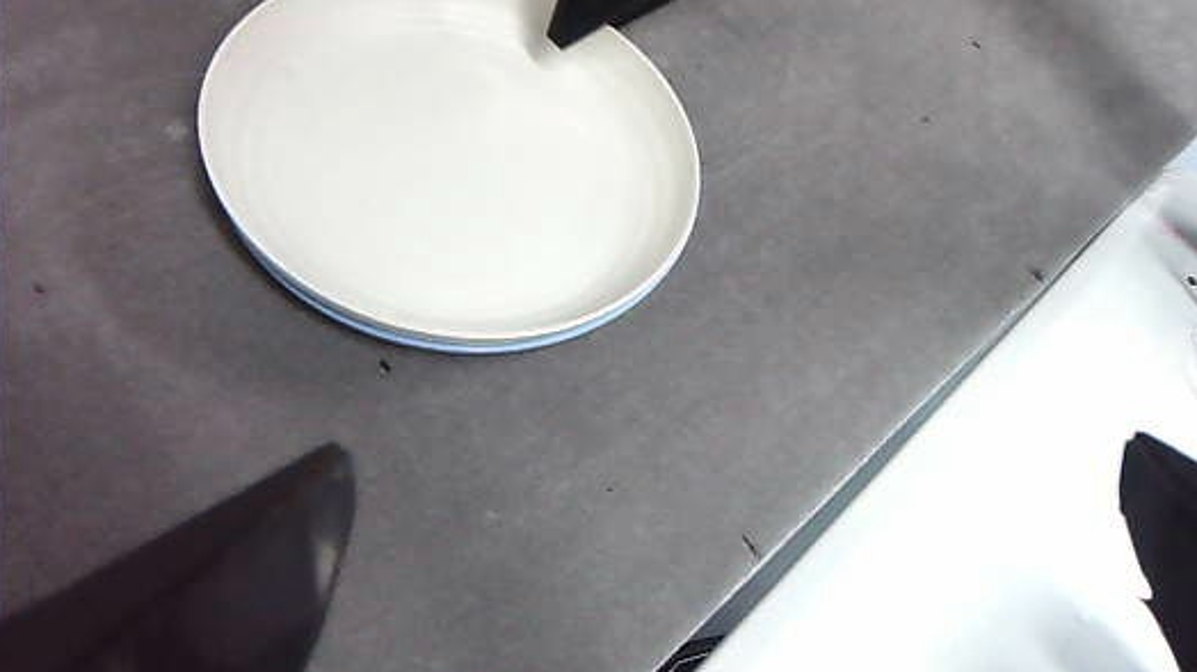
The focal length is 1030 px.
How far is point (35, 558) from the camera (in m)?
0.33
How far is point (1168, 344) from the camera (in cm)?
53.2
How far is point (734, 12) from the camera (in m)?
0.58
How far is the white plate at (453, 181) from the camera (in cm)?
43.2
